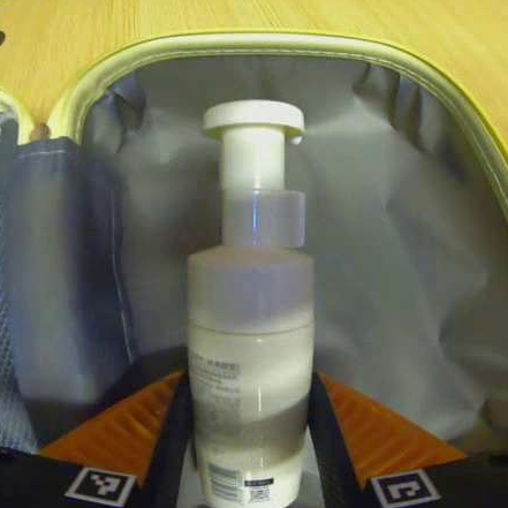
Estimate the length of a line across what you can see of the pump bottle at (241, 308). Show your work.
Actual span ≈ 4.2 cm
Edge pixels: (188, 308), (314, 310)
Span in pixels = sqrt((314 - 188)^2 + (310 - 308)^2) = 126 px
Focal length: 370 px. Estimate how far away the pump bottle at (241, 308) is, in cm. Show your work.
Distance = focal length * actual span / span in pixels = 370 * 4.2 / 126 = 12.3 cm
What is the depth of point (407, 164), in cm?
22.1
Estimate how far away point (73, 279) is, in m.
0.14
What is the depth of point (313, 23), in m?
0.28
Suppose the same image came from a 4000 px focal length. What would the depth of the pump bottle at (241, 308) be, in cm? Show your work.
Distance = focal length * actual span / span in pixels = 4000 * 4.2 / 126 = 133.3 cm
